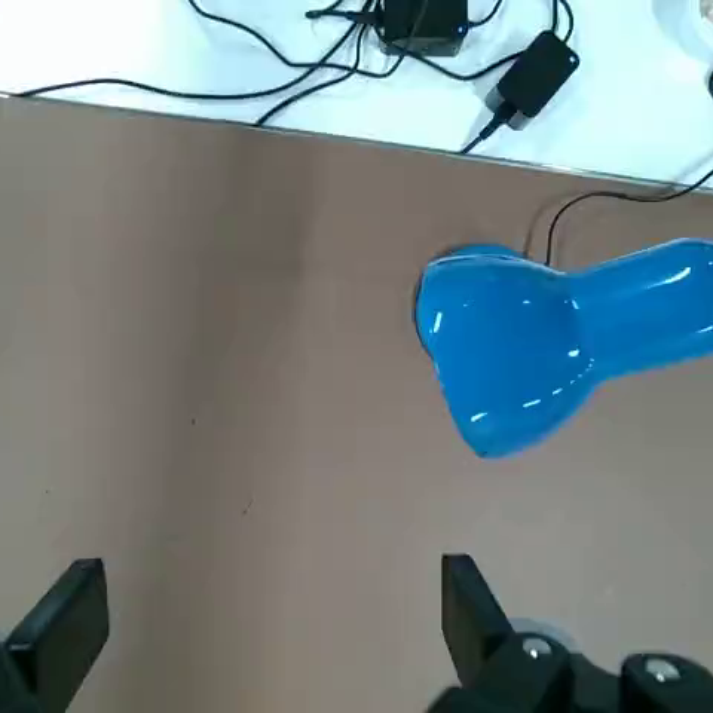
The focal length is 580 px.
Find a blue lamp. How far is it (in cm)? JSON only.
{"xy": [522, 337], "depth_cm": 25.9}
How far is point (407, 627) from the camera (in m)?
0.560
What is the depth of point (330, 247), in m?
0.580
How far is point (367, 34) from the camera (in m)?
0.600
